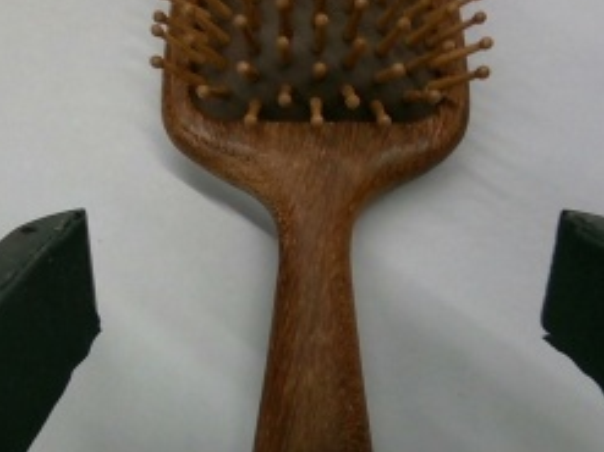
Guess how far pixel (x=250, y=186) is from the lens. In inches, please.

5.4

Is the distance from the camera to pixel (x=456, y=172) greater than the distance to the handle at pixel (x=314, y=321)?

Yes.

Which has the lower depth value, pixel (x=512, y=57) or pixel (x=160, y=416)?

pixel (x=160, y=416)

Depth to pixel (x=546, y=81), please. In inches, please.

6.4

Tell me the distance from the viewpoint to pixel (x=111, y=392). In inches, please.

5.1

Pixel (x=133, y=35) — depth, in inches?

6.4

